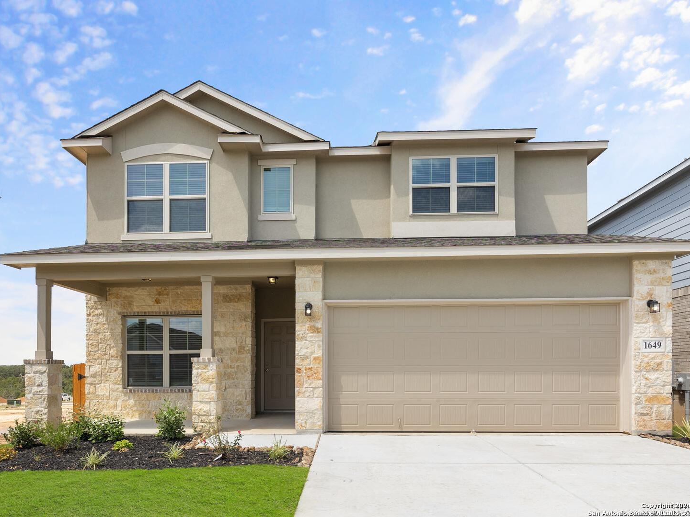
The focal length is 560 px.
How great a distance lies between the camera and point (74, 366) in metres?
13.6

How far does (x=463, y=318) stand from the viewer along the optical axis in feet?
34.5

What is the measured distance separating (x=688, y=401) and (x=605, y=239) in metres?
3.18

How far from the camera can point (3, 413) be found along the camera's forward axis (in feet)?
52.7

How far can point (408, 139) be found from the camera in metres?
12.0

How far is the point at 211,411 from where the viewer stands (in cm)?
1017

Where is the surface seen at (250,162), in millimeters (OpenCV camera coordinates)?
(-2101, -2133, 12400)

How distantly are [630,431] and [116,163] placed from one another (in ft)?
38.4

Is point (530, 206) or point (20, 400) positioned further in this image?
point (20, 400)

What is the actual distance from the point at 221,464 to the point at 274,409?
582cm

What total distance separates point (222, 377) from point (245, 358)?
5.69ft

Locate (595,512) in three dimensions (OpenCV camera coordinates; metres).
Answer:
(2.64, 2.68, 5.87)

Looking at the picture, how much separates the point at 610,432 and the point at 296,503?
22.3 ft

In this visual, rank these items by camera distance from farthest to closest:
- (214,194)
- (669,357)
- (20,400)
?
(20,400) > (214,194) > (669,357)

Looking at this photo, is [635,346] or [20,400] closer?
[635,346]

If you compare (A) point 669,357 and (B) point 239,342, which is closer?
(A) point 669,357

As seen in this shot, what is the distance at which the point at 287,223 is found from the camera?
40.5 ft

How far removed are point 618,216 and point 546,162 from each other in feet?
23.9

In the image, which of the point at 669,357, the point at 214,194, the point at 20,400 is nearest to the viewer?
the point at 669,357

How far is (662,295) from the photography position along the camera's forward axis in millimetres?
10144

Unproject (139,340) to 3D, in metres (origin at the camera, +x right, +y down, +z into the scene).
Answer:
(-4.82, 1.92, 13.07)

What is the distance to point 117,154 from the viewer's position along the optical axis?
1234 centimetres

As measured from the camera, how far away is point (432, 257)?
394 inches
